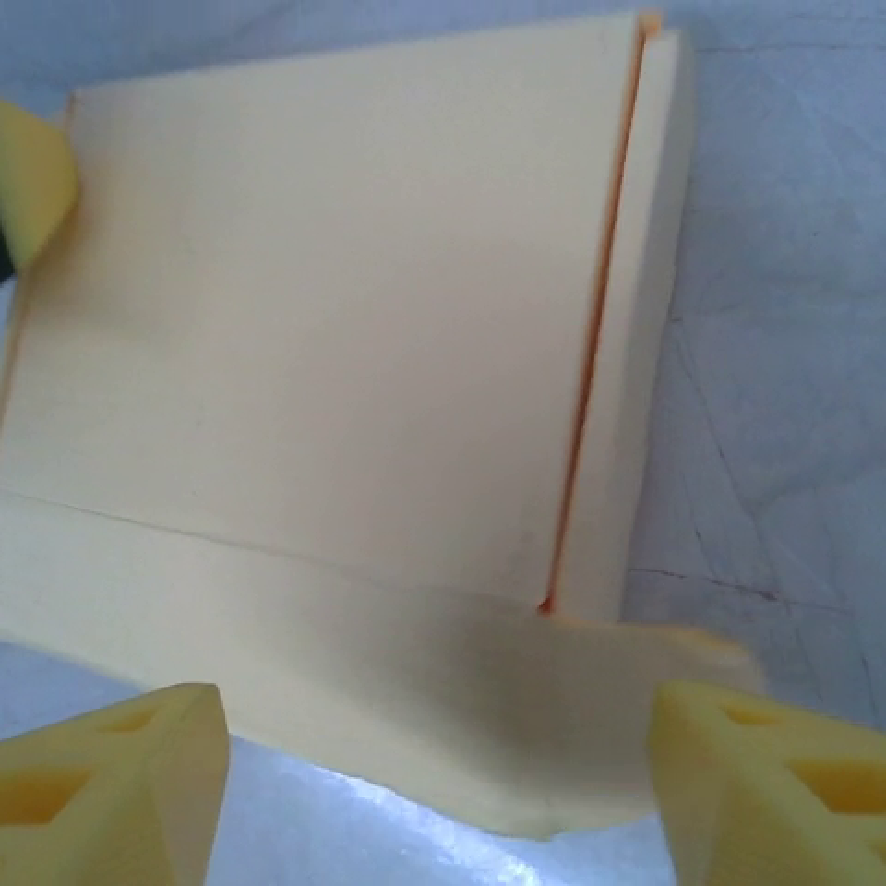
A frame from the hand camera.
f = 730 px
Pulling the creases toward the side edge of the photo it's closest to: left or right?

right

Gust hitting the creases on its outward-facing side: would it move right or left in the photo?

left

